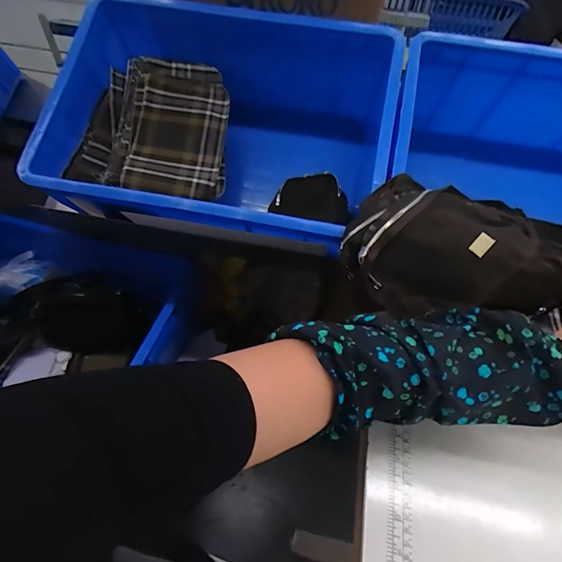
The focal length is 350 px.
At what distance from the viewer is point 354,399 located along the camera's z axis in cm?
28.9

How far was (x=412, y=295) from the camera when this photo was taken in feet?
1.419

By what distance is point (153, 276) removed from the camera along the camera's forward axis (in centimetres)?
80.9

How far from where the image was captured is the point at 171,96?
22.59 inches

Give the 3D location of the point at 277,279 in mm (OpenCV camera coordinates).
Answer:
(-10, -5, 918)

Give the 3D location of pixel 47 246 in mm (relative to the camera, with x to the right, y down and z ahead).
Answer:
(-506, -74, 750)

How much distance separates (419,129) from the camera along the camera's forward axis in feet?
2.312

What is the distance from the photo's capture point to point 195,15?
0.555 m

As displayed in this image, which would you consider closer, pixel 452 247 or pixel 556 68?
pixel 452 247

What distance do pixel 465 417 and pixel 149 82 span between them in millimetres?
667

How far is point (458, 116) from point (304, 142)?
295 millimetres

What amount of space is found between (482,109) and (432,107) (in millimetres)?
88

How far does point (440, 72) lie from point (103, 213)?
0.592 meters

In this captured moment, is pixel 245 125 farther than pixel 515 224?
Yes

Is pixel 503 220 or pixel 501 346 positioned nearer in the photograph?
pixel 501 346

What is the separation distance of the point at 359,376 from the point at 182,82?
0.555 meters

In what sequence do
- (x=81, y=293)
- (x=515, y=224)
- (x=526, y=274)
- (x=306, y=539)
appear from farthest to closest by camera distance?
(x=306, y=539) > (x=81, y=293) > (x=515, y=224) > (x=526, y=274)

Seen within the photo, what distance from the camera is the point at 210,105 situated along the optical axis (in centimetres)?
61.0

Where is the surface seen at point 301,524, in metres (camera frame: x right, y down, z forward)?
(0.053, 0.621, 0.884)

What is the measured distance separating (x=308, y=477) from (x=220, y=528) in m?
0.252

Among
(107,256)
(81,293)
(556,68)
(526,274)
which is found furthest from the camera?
(107,256)

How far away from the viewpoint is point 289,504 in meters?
0.904

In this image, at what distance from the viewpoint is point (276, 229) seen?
48.4cm
